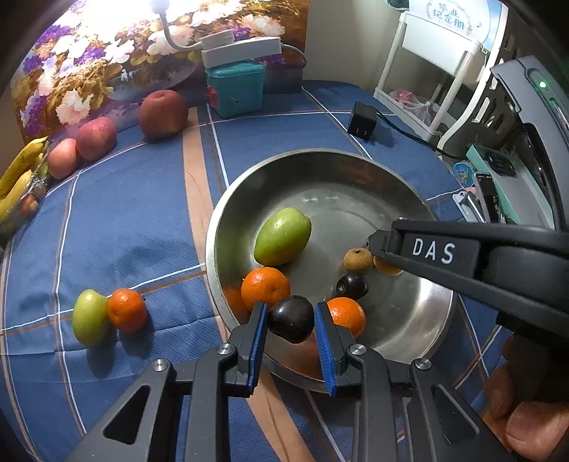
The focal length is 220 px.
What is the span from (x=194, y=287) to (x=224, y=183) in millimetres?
115

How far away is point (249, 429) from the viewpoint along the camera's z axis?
124 millimetres

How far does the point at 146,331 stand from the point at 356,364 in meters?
0.166

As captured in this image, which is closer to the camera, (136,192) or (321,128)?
(136,192)

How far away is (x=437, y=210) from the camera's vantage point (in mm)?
254

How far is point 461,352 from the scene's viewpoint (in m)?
0.165

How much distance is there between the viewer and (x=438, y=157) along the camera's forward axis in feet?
1.071

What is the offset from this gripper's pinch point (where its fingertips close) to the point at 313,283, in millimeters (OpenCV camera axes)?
(22, -6, 57)

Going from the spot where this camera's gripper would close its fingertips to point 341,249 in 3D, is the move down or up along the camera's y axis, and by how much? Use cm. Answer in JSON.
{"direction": "up", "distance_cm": 3.5}

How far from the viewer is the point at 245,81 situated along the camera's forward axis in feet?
0.791

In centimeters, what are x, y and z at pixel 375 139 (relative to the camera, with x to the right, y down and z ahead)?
(14.4, -18.3, 30.6)

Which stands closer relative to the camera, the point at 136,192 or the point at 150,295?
the point at 150,295

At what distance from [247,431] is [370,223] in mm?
231

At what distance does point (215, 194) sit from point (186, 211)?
34mm

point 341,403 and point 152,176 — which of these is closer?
point 341,403

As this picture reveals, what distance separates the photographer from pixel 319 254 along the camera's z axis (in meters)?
0.201

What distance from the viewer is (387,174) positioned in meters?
0.221

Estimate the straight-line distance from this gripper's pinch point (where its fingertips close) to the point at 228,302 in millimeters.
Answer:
42

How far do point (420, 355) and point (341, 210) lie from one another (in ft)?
0.537

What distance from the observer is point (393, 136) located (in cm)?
32.5

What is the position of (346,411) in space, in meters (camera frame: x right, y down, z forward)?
(0.048, 0.131, 0.138)

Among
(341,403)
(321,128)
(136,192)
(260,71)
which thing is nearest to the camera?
(341,403)

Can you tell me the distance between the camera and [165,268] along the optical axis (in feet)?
0.569

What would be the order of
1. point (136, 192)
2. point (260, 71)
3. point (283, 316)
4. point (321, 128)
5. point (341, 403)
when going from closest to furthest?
1. point (283, 316)
2. point (341, 403)
3. point (136, 192)
4. point (260, 71)
5. point (321, 128)

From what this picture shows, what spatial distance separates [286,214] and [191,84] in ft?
1.046

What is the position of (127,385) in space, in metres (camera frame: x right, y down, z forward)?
(-0.137, 0.115, 0.121)

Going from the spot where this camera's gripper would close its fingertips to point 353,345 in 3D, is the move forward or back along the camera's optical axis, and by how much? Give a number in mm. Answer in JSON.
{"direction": "back", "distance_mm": 51}
